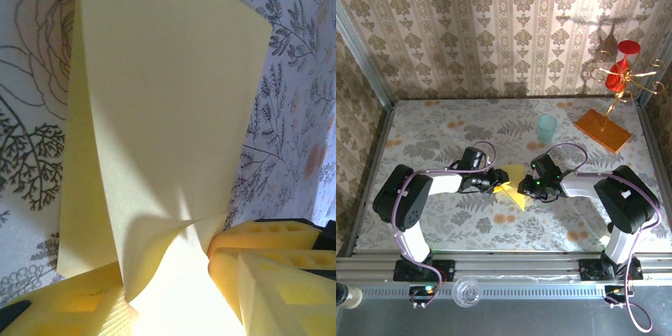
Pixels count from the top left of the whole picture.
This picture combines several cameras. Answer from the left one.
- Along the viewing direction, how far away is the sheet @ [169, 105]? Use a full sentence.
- In this image, the depth of the sheet @ [169, 105] is roughly 9.9 cm.
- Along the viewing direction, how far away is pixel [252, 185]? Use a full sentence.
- In this image, the depth of pixel [252, 185] is roughly 17.7 cm.
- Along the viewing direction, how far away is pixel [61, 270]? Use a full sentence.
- In this image, the depth of pixel [61, 270] is roughly 8.6 cm.
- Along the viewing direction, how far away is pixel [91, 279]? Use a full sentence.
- In this image, the depth of pixel [91, 279] is roughly 7.6 cm.
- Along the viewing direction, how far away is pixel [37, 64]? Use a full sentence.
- In this image, the depth of pixel [37, 64] is roughly 6.5 cm.
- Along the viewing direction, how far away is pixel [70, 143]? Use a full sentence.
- In this image, the depth of pixel [70, 143] is roughly 7.6 cm.
